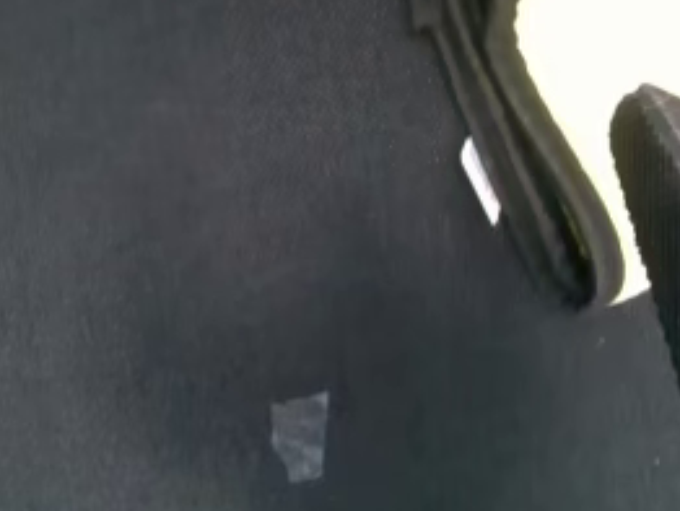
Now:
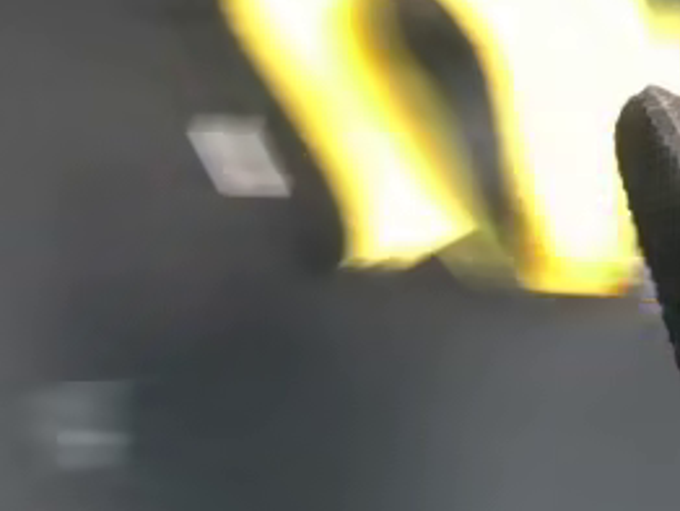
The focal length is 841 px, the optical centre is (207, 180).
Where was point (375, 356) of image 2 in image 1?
[626, 387]
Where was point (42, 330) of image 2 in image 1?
[292, 333]
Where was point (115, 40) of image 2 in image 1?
[376, 49]
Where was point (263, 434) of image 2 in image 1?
[505, 456]
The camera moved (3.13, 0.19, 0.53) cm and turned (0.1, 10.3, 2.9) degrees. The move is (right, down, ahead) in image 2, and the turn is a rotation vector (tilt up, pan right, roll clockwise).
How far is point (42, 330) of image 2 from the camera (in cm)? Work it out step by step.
In image 1: (292, 333)
Lens distortion: small
With the camera's turn undone = (292, 333) rotated by (-0.1, -10.3, -2.9) degrees = (148, 333)
Disparity in x = 148 − 42 = 106 px
Pixels from centre = 148 − 207 = -59 px
Depth = (focal length × move right − pixels from centre × move ahead) ÷ disparity = (841 × 3.13 − (-59) × 0.53) ÷ 106 = (2632.33 − (-31.27)) ÷ 106 = 2663.6 ÷ 106 = 25.1 cm
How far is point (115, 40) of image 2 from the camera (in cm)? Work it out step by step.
In image 1: (376, 49)
Lens distortion: small
With the camera's turn undone = (376, 49) rotated by (-0.1, -10.3, -2.9) degrees = (216, 49)
Disparity in x = 216 − 115 = 101 px
Pixels from centre = 216 − 207 = 9 px
Depth = (focal length × move right − pixels from centre × move ahead) ÷ disparity = (841 × 3.13 − 9 × 0.53) ÷ 101 = (2632.33 − 4.77) ÷ 101 = 2627.56 ÷ 101 = 26.0 cm
